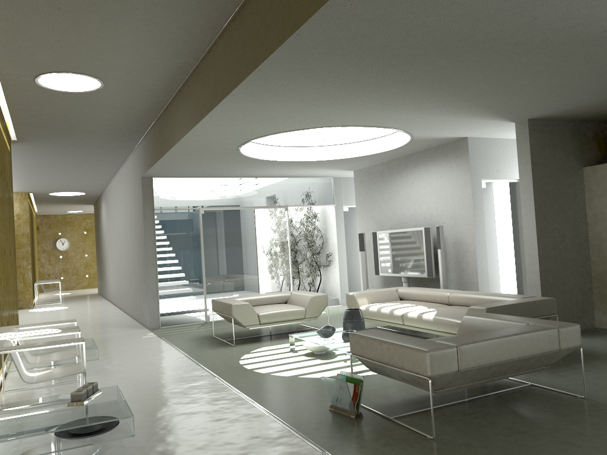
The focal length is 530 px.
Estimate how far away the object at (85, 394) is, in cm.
377.0
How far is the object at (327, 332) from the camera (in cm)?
619.8
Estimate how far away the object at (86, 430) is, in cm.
343.9
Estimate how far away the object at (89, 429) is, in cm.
343.9
